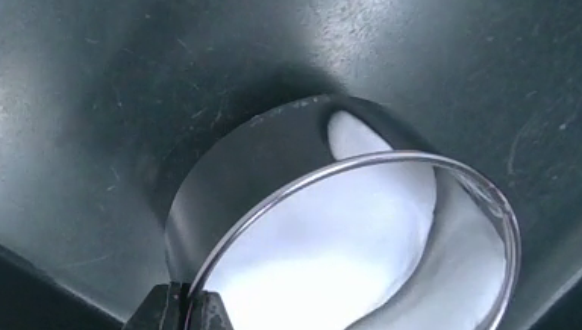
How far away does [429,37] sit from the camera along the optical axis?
19.5 centimetres

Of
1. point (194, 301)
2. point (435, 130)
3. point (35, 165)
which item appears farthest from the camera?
point (435, 130)

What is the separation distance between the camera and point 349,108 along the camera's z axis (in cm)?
15.3

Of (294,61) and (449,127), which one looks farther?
(449,127)

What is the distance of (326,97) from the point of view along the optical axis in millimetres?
159

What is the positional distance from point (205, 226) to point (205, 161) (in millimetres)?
21

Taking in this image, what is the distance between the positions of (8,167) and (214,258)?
0.080 metres

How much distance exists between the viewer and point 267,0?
17.8 cm

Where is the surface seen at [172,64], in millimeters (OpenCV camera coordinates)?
(-33, -27, 177)

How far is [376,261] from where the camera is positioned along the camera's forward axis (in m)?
0.166

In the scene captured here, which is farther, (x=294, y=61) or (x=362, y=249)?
(x=294, y=61)

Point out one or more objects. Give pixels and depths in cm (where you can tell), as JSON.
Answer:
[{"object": "dumpling wrapper", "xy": [329, 264], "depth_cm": 16.2}, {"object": "black tray", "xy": [71, 23], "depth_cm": 16.5}, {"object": "metal ring cutter", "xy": [244, 159]}]

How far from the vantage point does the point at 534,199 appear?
227 millimetres

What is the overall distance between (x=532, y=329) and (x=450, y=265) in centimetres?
9.9

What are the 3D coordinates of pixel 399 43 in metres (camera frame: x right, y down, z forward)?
(0.030, -0.035, 0.193)

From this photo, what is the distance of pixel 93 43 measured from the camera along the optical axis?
169 millimetres

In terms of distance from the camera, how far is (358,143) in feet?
0.450

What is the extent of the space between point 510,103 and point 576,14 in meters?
0.032
